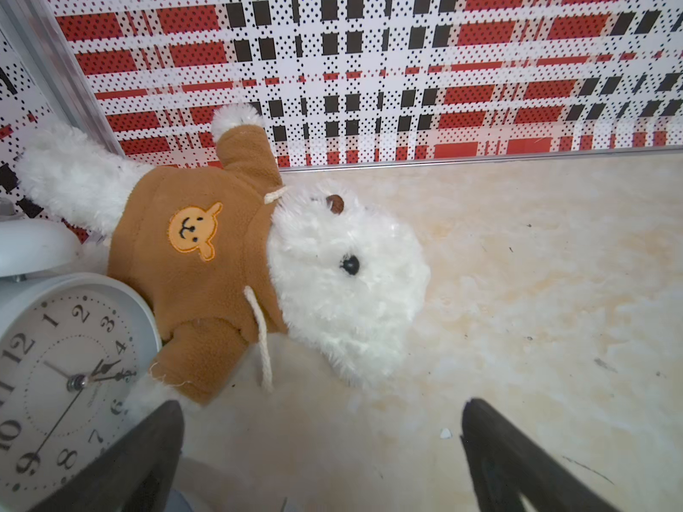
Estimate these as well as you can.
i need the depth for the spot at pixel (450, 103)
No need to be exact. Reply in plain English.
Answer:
The depth is 42 cm.
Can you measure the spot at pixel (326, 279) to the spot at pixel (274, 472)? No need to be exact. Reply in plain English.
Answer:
About 11 cm, straight-line.
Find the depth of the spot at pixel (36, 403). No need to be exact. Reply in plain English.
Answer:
About 11 cm.
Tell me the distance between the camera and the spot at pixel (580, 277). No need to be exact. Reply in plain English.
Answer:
It's roughly 27 cm from the lens.
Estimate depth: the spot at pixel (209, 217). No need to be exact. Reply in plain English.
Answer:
18 cm.
